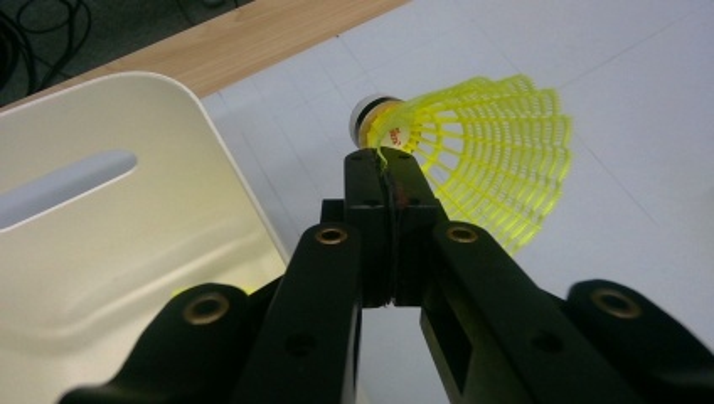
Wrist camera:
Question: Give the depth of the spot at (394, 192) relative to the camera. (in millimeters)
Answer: 95 mm

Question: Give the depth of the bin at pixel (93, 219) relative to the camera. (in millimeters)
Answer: 211 mm

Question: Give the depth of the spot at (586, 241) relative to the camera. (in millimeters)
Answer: 278 mm

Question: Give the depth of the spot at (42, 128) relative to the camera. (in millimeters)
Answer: 151 mm

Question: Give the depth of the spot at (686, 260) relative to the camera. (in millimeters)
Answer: 273 mm

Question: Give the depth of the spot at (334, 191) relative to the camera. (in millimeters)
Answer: 290 mm

